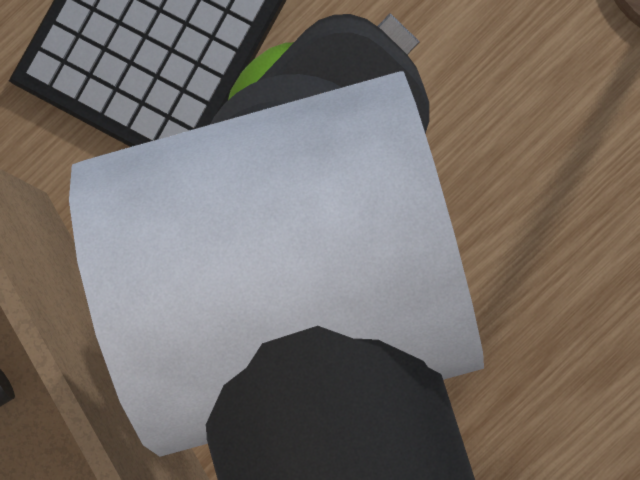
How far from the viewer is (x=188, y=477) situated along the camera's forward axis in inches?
31.66

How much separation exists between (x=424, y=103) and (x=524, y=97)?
34.8 cm

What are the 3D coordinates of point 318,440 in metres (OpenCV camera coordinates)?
(0.000, 0.053, 0.368)

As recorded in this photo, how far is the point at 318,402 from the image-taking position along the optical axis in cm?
37.0

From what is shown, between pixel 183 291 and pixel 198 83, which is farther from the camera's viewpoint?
pixel 198 83

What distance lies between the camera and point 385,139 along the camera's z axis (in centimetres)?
37.8

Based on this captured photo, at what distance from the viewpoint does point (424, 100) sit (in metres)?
0.540

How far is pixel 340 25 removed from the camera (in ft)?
1.787

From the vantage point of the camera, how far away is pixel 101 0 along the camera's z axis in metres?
0.884

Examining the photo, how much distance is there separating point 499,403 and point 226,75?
0.264m

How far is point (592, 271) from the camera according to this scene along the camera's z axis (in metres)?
0.861

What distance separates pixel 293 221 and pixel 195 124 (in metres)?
0.509

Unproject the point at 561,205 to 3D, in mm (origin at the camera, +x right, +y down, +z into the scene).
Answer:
(149, -21, 867)

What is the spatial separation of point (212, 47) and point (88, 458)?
12.54 inches

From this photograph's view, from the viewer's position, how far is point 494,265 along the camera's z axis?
86.6 centimetres

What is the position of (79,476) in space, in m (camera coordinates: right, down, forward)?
(-0.149, 0.146, 0.867)

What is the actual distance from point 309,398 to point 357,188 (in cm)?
5.7

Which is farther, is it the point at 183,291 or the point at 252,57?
the point at 252,57

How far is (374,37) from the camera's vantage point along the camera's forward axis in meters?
0.535

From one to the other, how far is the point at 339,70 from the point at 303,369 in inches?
7.58
